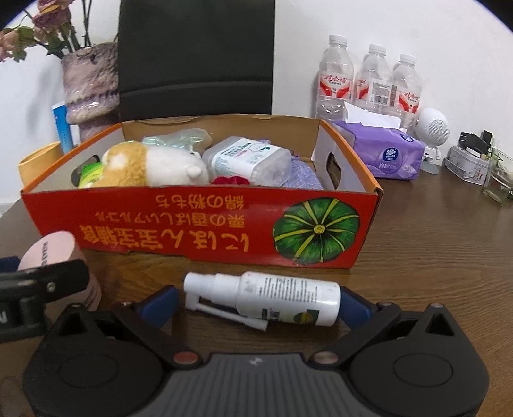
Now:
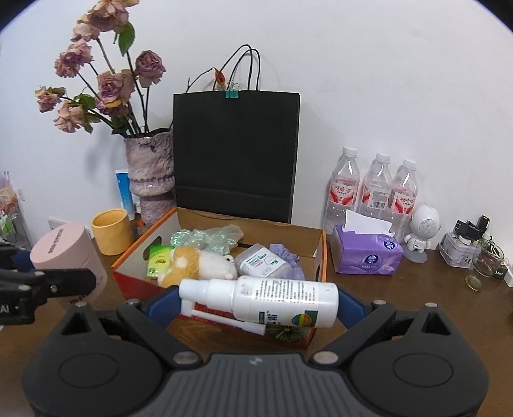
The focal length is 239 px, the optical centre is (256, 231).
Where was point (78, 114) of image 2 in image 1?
[11, 38]
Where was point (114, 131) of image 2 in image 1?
[49, 52]
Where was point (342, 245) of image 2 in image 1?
[353, 134]
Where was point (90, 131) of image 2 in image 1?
[23, 57]
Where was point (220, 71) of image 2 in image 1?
out of view
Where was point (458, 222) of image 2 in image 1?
[463, 134]
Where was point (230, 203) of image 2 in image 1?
[191, 99]
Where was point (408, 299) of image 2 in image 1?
[443, 205]
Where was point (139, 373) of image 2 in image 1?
on the gripper
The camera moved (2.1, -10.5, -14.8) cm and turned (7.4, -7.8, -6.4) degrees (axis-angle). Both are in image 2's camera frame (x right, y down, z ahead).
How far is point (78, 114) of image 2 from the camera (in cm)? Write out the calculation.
Same point in image 1: (11, 38)
Lens distortion: too large to triangulate
Depth by eye ≈ 35.1 cm
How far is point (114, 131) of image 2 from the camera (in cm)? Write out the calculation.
Same point in image 1: (49, 52)
Lens distortion: too large to triangulate
Depth by eye ≈ 44.4 cm
